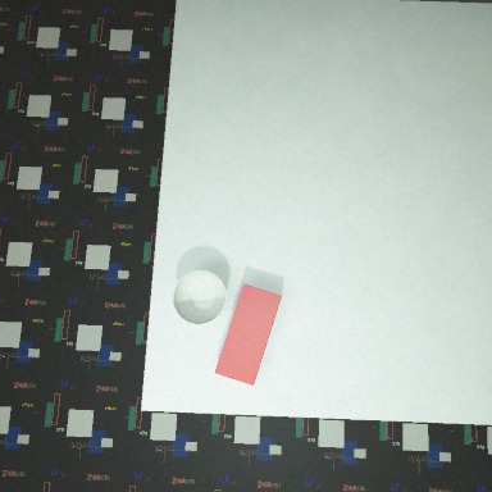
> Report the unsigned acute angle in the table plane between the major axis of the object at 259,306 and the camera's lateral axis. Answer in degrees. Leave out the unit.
72
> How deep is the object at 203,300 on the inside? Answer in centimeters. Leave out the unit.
4.3
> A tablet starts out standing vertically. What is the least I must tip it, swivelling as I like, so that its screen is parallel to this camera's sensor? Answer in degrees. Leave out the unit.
80
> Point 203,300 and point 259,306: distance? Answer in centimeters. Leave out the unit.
11.8
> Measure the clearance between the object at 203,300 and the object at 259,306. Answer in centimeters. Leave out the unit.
2.0
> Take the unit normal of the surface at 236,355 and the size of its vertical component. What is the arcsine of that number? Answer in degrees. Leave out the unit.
90
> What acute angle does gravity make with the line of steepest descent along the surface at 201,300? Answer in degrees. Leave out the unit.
89
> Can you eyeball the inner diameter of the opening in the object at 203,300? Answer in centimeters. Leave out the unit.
9.8
